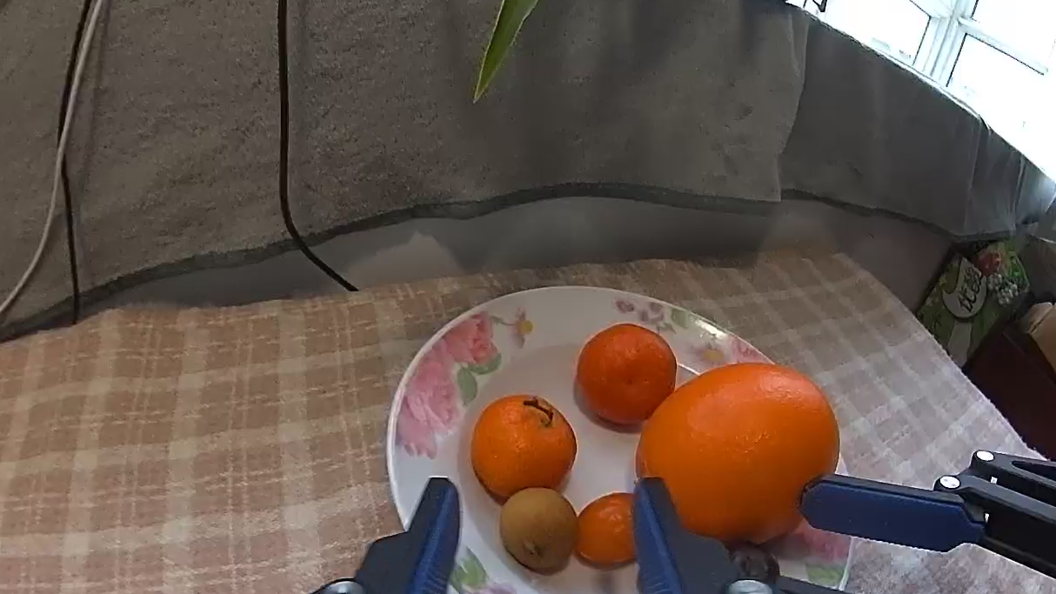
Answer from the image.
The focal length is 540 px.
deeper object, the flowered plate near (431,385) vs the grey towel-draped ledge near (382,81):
the grey towel-draped ledge
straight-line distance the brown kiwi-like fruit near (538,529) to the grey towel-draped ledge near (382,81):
207 mm
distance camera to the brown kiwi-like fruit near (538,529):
158 mm
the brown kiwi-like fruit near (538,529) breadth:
25 mm
